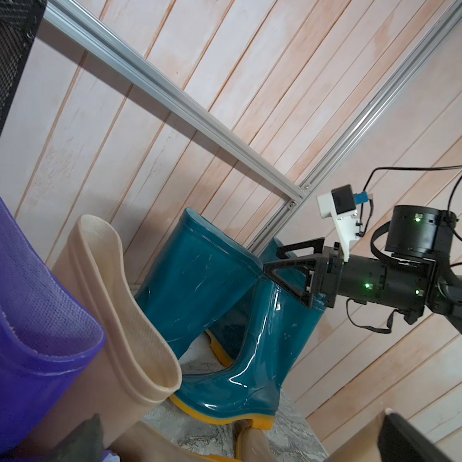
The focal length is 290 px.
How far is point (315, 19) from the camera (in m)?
0.514
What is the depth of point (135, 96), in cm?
42.2
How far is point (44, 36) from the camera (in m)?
0.324
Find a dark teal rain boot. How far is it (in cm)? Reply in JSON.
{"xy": [203, 272], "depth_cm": 43.1}
